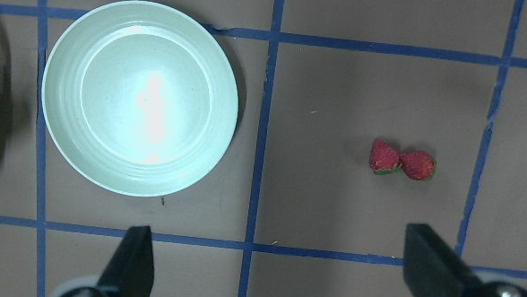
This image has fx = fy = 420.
Query: From the wrist camera view, how far is the red strawberry @ (x=384, y=156) from the fingertips, in inches? Leave out the unit.
Result: 11.9
Query: In the direction the gripper is pointing, how far off is the pale mint plate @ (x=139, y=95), in inches? Leave out the unit.
Result: 11.3
Query: left/right + up/down from the tool axis to the pale mint plate
(Unit: inches) Leave out the unit. Count right and up as positive.
Result: (-5.2, 0.7)
